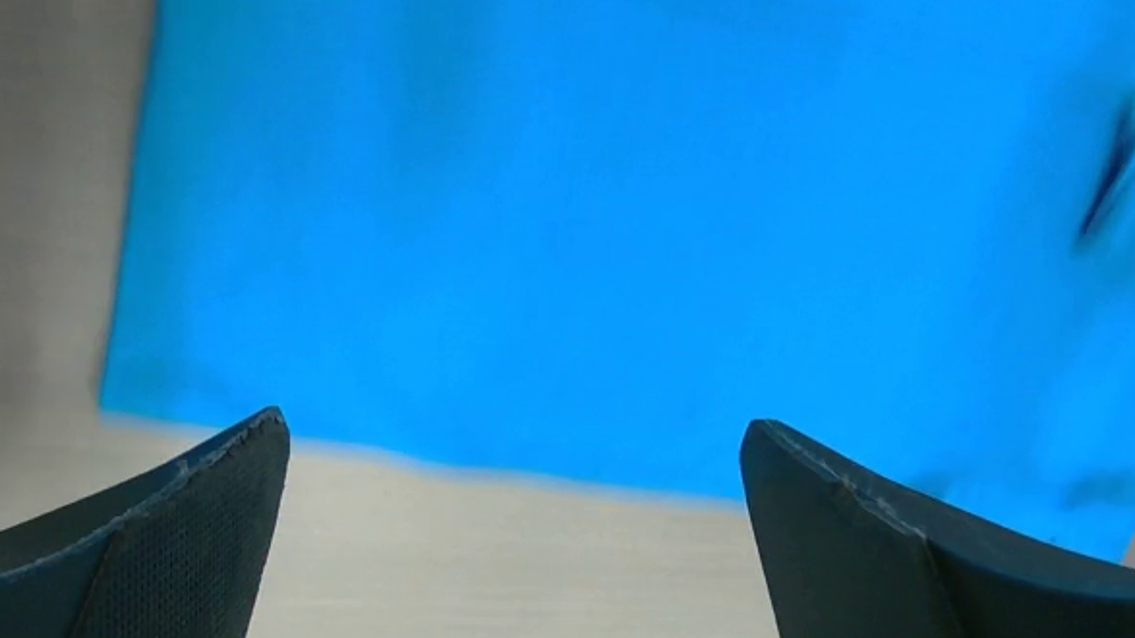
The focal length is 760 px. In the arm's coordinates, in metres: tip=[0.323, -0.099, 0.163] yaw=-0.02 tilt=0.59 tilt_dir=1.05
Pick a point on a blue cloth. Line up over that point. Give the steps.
Blue cloth: at (565, 171)
Going straight down, the gripper lands at: (402, 239)
Gap right in the image ≈ 0.064 m
Gap up in the image ≈ 0.022 m
Image right, in the arm's axes = (cos(yaw), sin(yaw)) = (cos(-0.02), sin(-0.02)) = (1.000, -0.020)
Image up, in the arm's axes = (-sin(yaw), cos(yaw)) = (0.020, 1.000)
Move = gap right × image right + gap up × image up = 0.064 × (1.000, -0.020) + 0.022 × (0.020, 1.000) = (0.064, 0.021) m
Goal = tip + move = (0.323, -0.099) + (0.064, 0.021) = (0.387, -0.078) m
Distance to move = √(0.064² + 0.021²) = 0.067 m
Lined up before moving (within 0.02 m)? 0.067 ≥ 0.02, so no
